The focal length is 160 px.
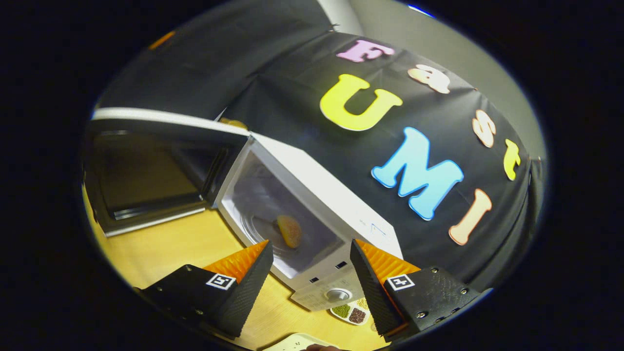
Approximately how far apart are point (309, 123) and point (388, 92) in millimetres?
420

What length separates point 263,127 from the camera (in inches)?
29.42

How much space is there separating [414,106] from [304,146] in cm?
56.0

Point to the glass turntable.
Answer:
(263, 229)

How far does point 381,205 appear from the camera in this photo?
570 mm

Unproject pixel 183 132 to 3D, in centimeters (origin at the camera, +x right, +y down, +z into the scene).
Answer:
(-15.7, -6.5, 13.2)

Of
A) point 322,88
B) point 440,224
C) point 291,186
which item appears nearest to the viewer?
point 291,186

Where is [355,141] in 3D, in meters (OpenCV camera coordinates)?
(0.176, -0.178, 0.607)

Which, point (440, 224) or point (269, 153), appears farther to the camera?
point (440, 224)

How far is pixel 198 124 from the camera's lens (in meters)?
0.149

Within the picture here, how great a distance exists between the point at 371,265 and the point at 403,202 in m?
0.550

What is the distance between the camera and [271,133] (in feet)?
2.400

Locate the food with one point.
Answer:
(289, 231)

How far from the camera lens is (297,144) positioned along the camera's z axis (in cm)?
68.6

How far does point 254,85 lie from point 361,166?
830mm

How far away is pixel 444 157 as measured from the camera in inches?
18.91

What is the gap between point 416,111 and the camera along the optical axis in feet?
1.706

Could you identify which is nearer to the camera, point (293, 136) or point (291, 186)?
point (291, 186)

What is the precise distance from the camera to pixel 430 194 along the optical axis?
1.644ft
